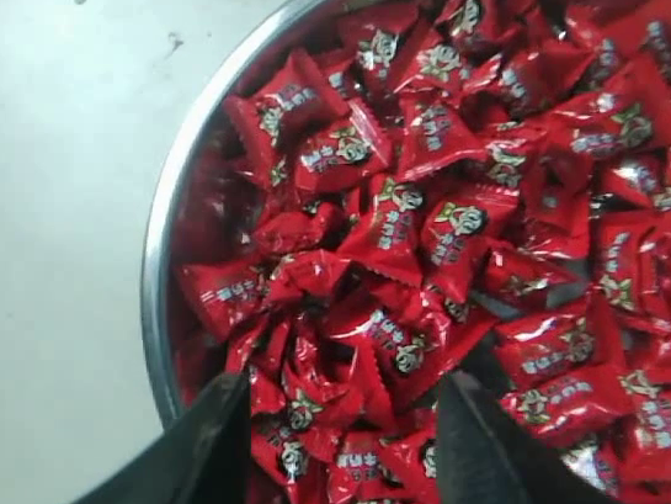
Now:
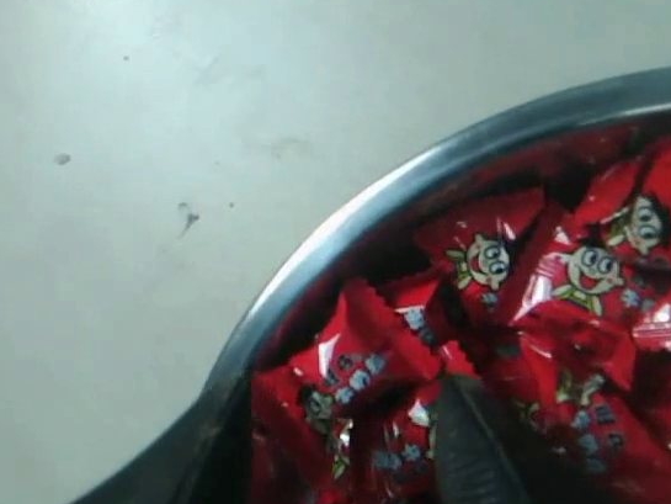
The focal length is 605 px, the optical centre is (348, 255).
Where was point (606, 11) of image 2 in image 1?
out of view
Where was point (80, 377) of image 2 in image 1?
[73, 160]
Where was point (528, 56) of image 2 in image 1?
out of view
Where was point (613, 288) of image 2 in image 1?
[455, 70]
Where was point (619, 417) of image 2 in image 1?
[449, 119]
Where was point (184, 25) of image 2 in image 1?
out of view
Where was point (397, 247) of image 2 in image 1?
[326, 33]
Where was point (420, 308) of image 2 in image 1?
[338, 75]
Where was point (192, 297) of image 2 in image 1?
[172, 100]
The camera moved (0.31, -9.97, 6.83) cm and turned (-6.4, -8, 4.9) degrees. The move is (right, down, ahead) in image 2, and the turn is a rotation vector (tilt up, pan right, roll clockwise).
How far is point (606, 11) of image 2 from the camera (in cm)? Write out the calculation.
Same point in image 1: out of view, so can't triangulate
Depth ≈ 14.6 cm
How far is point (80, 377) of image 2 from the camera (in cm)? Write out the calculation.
Same point in image 1: (73, 160)
Lens distortion: small
Corrected for the turn = (73, 160) rotated by (6.4, 8, -4.9) degrees = (155, 116)
Disparity in y = 116 - 377 = -261 px
Pixels from centre = 116 - 255 = -139 px
Depth = (focal length · move down - pixels from centre · move ahead) / disparity = (605 · (-9.97) - (-139) · 6.83) / (-261) = (-6031.85 - (-949.37)) / (-261) = -5082.48 / (-261) = 19.5 cm
